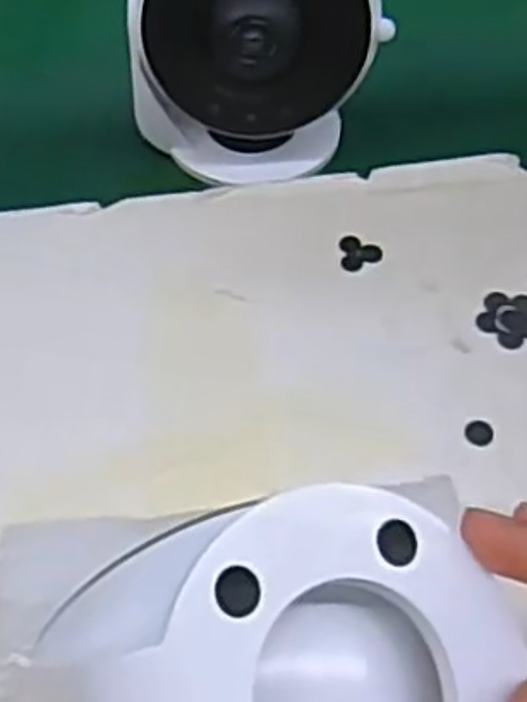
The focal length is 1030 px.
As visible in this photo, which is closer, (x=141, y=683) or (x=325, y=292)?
(x=141, y=683)

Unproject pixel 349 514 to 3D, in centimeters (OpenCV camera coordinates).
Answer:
(1.8, 3.5, 23.5)

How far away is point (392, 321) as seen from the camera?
43.0 centimetres

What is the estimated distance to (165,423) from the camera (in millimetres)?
401

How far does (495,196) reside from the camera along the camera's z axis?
0.461 m

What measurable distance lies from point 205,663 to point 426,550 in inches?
2.26

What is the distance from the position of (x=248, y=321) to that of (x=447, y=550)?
0.198 metres

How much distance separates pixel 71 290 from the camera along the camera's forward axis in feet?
1.407

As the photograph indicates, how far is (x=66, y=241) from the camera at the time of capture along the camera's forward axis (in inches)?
17.46

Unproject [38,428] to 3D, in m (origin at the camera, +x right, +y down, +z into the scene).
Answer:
(-0.086, 0.029, 0.396)

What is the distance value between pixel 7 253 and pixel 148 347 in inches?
2.99

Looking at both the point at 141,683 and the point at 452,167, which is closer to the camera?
the point at 141,683

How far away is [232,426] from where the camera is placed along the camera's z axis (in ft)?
1.313

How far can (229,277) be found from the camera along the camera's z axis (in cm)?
44.2

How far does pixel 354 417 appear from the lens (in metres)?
0.404

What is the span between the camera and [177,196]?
0.464 m

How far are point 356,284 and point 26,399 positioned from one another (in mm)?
144

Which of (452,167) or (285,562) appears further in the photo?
(452,167)

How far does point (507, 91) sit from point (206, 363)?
105.8cm

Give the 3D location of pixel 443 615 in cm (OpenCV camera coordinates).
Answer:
(3.9, 5.7, 24.0)

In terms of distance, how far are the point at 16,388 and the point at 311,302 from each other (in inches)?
4.94
